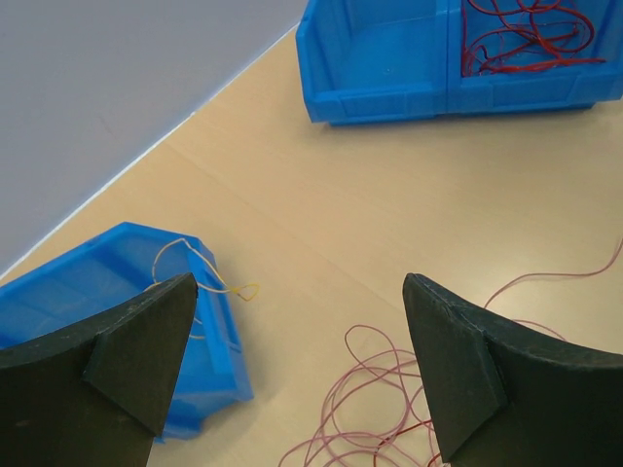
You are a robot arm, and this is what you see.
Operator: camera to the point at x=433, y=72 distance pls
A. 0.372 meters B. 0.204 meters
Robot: A.
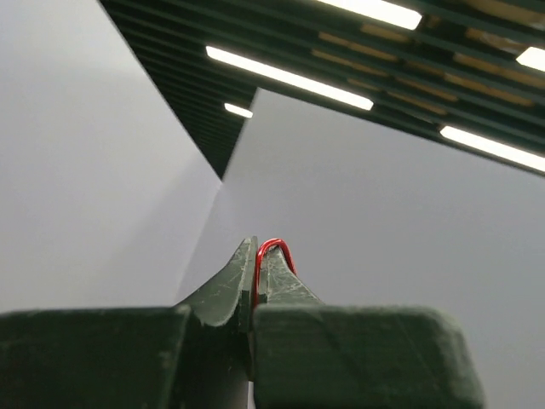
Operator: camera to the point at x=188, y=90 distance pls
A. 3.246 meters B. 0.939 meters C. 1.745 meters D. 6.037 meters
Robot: A.
